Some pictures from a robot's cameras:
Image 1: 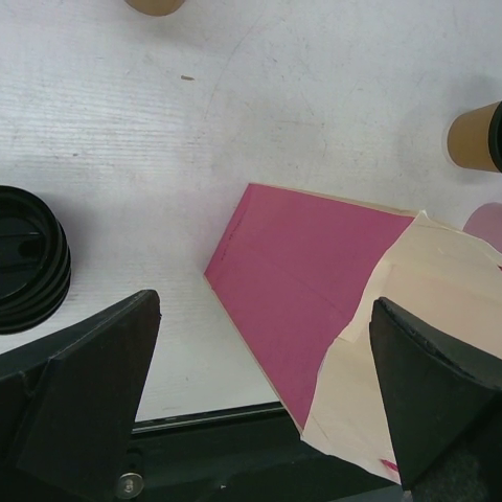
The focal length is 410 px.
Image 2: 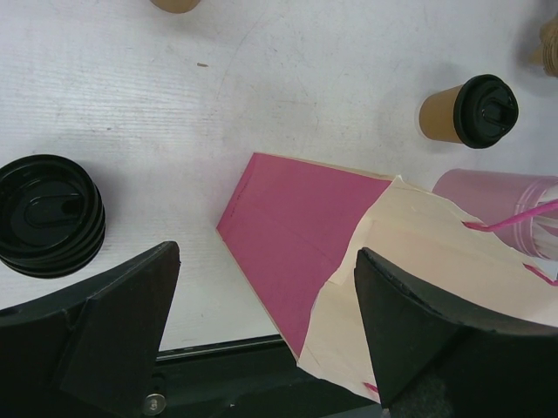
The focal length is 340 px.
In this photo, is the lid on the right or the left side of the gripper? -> left
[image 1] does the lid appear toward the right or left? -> left
